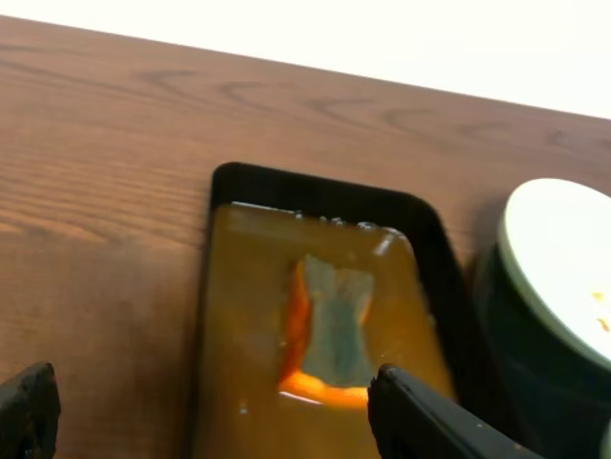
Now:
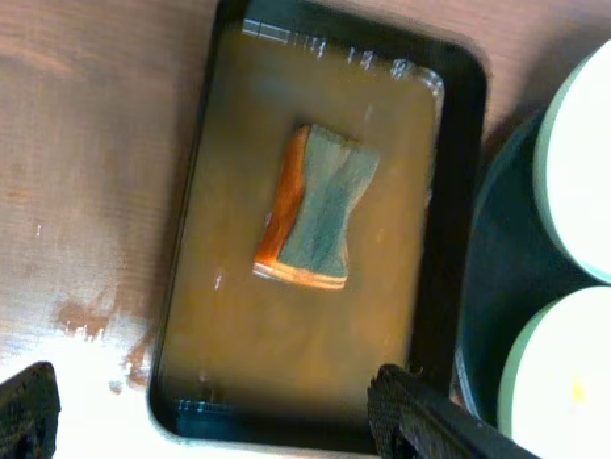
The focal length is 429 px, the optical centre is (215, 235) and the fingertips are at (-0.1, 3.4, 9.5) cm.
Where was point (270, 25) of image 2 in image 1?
[252, 204]
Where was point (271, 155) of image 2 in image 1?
[274, 289]
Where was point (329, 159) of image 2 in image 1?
[328, 277]
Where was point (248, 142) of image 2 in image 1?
[251, 280]
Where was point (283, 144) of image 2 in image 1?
[282, 280]
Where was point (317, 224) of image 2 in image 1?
[332, 335]
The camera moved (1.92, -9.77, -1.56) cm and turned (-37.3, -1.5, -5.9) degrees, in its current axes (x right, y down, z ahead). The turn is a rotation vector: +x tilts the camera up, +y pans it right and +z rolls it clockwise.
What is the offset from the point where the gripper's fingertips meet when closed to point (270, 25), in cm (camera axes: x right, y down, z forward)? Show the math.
Match in image 1: (252, 204)
Lens distortion: small
With the camera's turn undone = (252, 204) rotated by (37.3, 1.5, 5.9) degrees = (300, -137)
Disparity in y = -137 - 25 = -162 px
Pixels from centre = -137 - 235 = -372 px
Depth = (focal length * move down - pixels from centre * move ahead) / disparity = (429 * (-9.77) - (-372) * (-1.56)) / (-162) = (-4191.33 - 580.32) / (-162) = -4771.65 / (-162) = 29.5 cm
Right of the camera = (x - centre x) * depth / focal length = (270 - 215) * 29.5 / 429 = 3.8 cm
Down from the camera = (y - centre y) * depth / focal length = (25 - 235) * 29.5 / 429 = -14.4 cm
Offset = (right, down, depth) - fingertips = (3.8, -14.4, 29.5) - (-0.1, 3.4, 9.5) = (3.9, -17.8, 20.0) cm
Between the fingers? no
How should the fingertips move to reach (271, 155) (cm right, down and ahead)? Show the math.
Match in image 1: (274, 289)
Lens distortion: small
With the camera's turn undone = (274, 289) rotated by (37.3, 1.5, 5.9) degrees = (305, -6)
Disparity in y = -6 - 155 = -161 px
Pixels from centre = -6 - 235 = -241 px
Depth = (focal length * move down - pixels from centre * move ahead) / disparity = (429 * (-9.77) - (-241) * (-1.56)) / (-161) = (-4191.33 - 375.96) / (-161) = -4567.29 / (-161) = 28.4 cm
Right of the camera = (x - centre x) * depth / focal length = (271 - 215) * 28.4 / 429 = 3.7 cm
Down from the camera = (y - centre y) * depth / focal length = (155 - 235) * 28.4 / 429 = -5.3 cm
Offset = (right, down, depth) - fingertips = (3.7, -5.3, 28.4) - (-0.1, 3.4, 9.5) = (3.8, -8.7, 18.9) cm
Between the fingers? no
